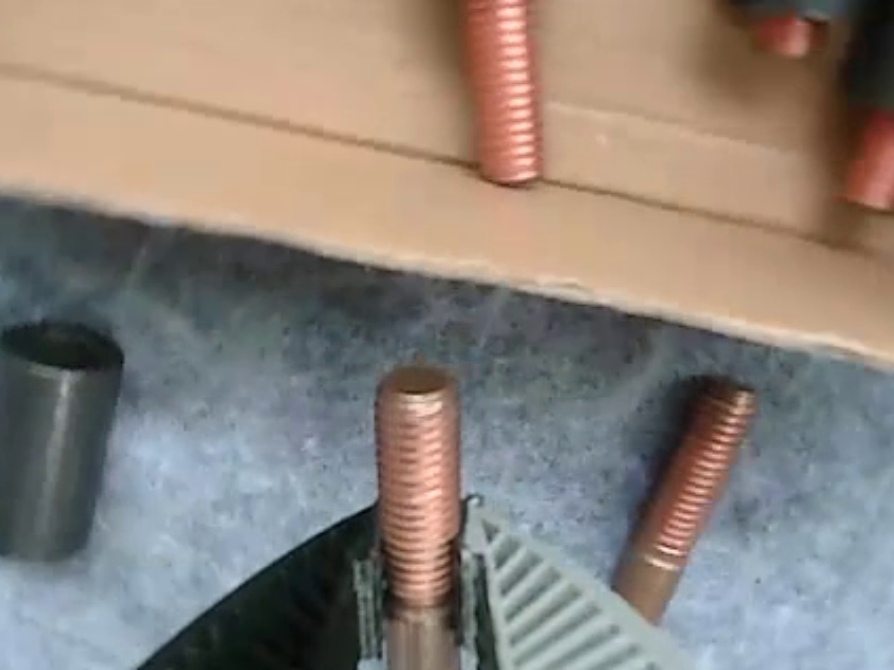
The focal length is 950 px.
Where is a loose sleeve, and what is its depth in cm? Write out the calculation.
Position in the image: (47, 440)
Endpoints: (27, 558), (64, 322)
Size in the image = sqrt((64 - 27)**2 + (558 - 322)**2) = 239 px
Actual size ~ 3.6 cm
Distance from the camera = focal length * actual size / size in the image = 950 * 3.6 / 239 = 14.3 cm
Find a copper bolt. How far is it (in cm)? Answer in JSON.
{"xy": [421, 444], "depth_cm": 11.0}
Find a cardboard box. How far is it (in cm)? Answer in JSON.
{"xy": [385, 197], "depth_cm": 11.1}
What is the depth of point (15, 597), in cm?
16.5
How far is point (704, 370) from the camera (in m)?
0.150
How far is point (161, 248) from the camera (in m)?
0.143
